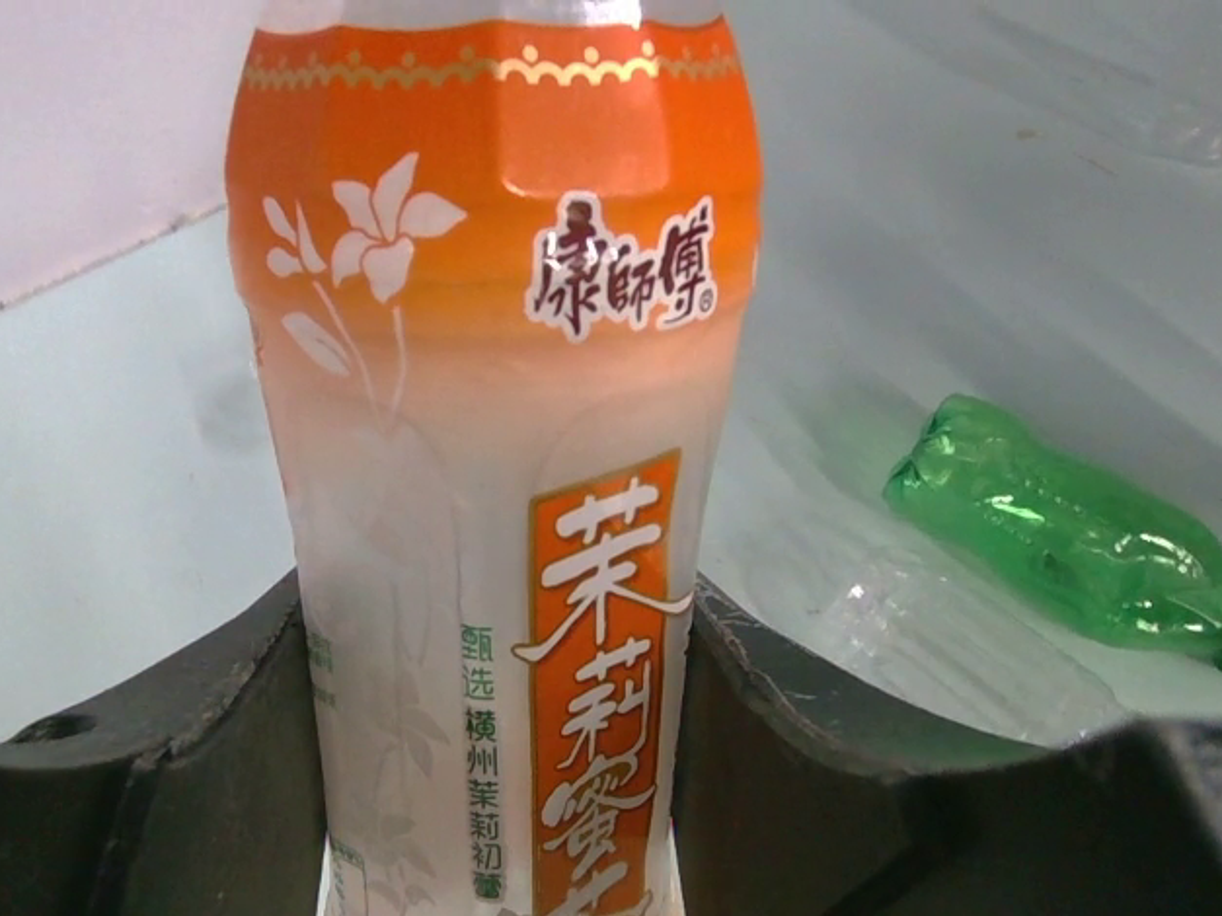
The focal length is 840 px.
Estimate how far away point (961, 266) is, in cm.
46.1
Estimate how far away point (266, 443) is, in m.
0.475
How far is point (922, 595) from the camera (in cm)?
36.3
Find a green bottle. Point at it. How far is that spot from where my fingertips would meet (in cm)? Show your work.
Where the fingertips would meet: at (506, 569), depth ≈ 14.9 cm
Green bottle: at (1092, 546), depth ≈ 31.8 cm
Forward = object depth - fingertip depth = 31.8 - 14.9 = 16.9 cm
Right of the fingertips ≈ 22.2 cm
Down from the fingertips ≈ 1.2 cm
Straight-line distance = √(forward² + right² + down²) = √(16.9² + 22.2² + 1.2²) = 27.9 cm
